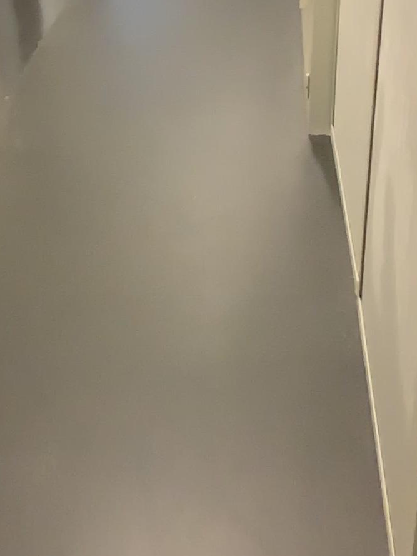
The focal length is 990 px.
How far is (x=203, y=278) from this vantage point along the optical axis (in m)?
2.63

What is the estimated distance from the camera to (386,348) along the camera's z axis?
1996 mm

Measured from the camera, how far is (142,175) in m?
3.14

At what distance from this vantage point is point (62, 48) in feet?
13.4

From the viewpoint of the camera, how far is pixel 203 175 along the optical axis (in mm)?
3125

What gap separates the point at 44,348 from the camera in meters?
2.39

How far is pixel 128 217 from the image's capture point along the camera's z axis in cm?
291

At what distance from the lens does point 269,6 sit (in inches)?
179

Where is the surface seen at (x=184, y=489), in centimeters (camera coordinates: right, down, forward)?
(-5, 42, 201)

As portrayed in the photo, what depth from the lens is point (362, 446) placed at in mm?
2092

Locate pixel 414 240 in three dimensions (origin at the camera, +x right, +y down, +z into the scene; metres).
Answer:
(0.32, -0.06, 1.55)

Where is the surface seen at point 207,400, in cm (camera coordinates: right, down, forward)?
(0, 27, 223)
